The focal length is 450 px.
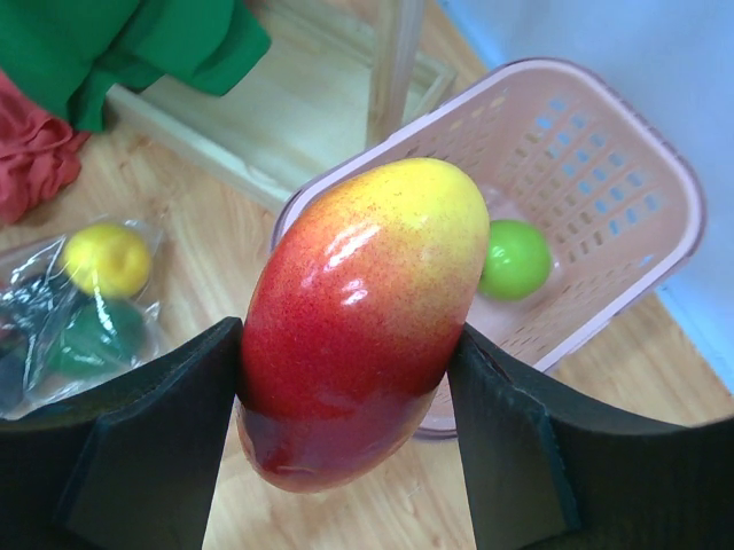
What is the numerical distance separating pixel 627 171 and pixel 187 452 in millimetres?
381

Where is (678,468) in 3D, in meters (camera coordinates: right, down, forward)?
(0.033, 0.020, 0.046)

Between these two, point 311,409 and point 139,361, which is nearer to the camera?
point 311,409

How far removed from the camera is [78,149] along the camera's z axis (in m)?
0.509

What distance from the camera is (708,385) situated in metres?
0.456

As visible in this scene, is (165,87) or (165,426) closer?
(165,426)

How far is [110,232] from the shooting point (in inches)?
16.39

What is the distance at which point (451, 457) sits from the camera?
428 mm

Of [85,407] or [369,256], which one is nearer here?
[85,407]

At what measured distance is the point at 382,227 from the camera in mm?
99

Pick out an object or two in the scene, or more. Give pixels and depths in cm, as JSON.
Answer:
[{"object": "red-and-yellow mango", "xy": [361, 309], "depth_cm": 10.0}]

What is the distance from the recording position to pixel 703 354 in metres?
0.477

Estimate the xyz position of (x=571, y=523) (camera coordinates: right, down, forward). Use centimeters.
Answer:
(3.1, 3.7, 6.5)

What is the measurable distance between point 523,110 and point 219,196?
32.6cm

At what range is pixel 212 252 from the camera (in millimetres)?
479

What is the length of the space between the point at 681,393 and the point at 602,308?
0.241m

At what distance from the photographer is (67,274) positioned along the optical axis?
1.348 feet

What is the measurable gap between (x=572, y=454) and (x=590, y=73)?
366mm
